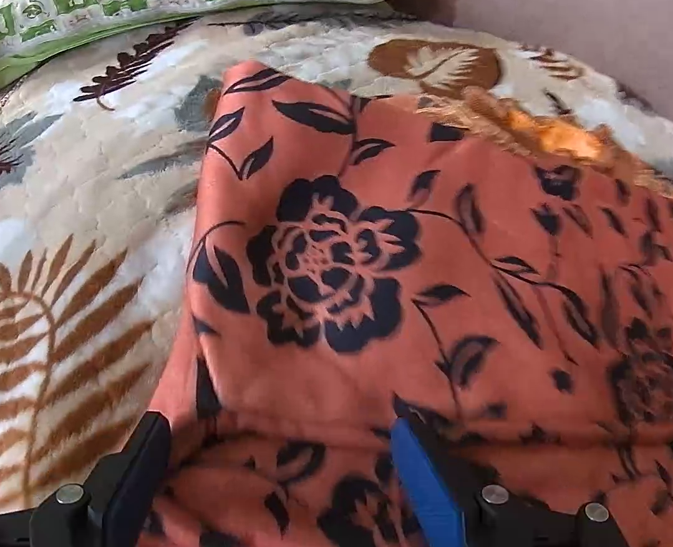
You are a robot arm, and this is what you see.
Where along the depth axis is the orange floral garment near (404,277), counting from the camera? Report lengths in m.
0.151

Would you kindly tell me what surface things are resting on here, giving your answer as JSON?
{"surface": "soft fabric cover", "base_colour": "cream", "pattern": "brown and grey leaves"}

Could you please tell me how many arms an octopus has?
An octopus has eight arms.

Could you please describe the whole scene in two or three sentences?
A reddish-orange fabric item with a dark flower and leaf print lies folded on a cream cover decorated with brown and grey leaves. Two dark gripper fingers, with some blue on them, reach in from the bottom of the view. Part of a green and white item shows at the top left, and there is a plain pinkish-mauve area at the top right.

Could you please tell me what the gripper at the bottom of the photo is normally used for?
It is normally used for grasping, holding and moving objects.

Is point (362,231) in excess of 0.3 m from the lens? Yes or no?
No

